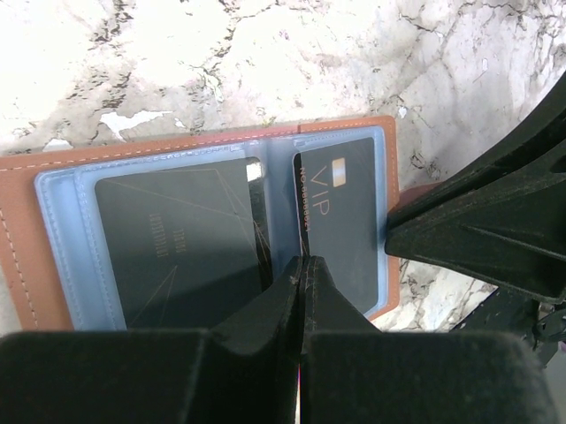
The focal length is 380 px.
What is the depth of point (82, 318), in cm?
11.2
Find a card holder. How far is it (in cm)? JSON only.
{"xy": [73, 208], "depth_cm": 10.7}
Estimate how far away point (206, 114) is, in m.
0.135
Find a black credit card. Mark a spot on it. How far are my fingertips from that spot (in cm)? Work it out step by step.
Where the fingertips would meet: at (305, 264), depth: about 14.9 cm
Black credit card: at (183, 214), depth: about 12.6 cm
Ahead = object depth - fingertip depth = 12.6 - 14.9 = -2.3 cm
Right of the fingertips: about -3.9 cm
Down from the fingertips: about -1.9 cm
Straight-line distance = sqrt(ahead^2 + right^2 + down^2) = sqrt((-2.3)^2 + (-3.9)^2 + (-1.9)^2) = 4.9 cm
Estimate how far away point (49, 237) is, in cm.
10.5
